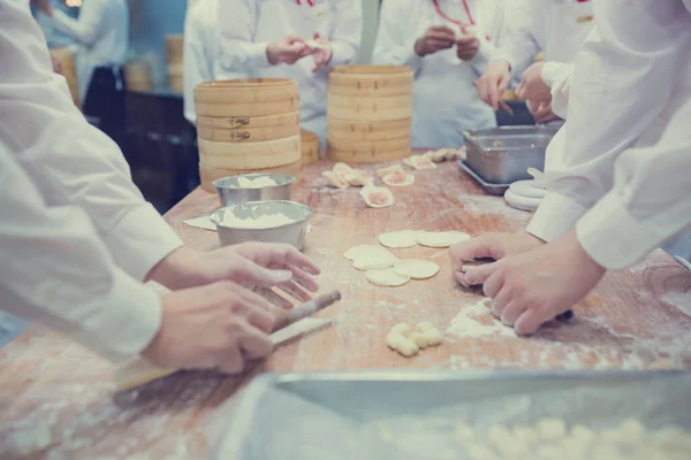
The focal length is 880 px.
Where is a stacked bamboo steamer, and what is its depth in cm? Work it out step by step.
Position in the image: (248, 128)
Edges: (199, 146), (298, 108)
Apparent span = sqrt((298 - 199)**2 + (146 - 108)**2) = 106 px
Real span ~ 22.7 cm
Distance = focal length * real span / apparent span = 880 * 22.7 / 106 = 188.5 cm
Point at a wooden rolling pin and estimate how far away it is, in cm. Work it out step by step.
Position in the image: (152, 372)
Edges: (115, 383), (339, 298)
Apparent span = sqrt((339 - 115)**2 + (383 - 298)**2) = 240 px
Real span ~ 32.0 cm
Distance = focal length * real span / apparent span = 880 * 32.0 / 240 = 117.3 cm
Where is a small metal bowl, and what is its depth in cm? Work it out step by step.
Position in the image: (264, 235)
Edges: (214, 223), (306, 222)
Apparent span = sqrt((306 - 214)**2 + (223 - 222)**2) = 92 px
Real span ~ 15.8 cm
Distance = focal length * real span / apparent span = 880 * 15.8 / 92 = 151.1 cm
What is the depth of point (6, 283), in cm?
109.8
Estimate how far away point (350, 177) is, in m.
1.963
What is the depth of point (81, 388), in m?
1.169
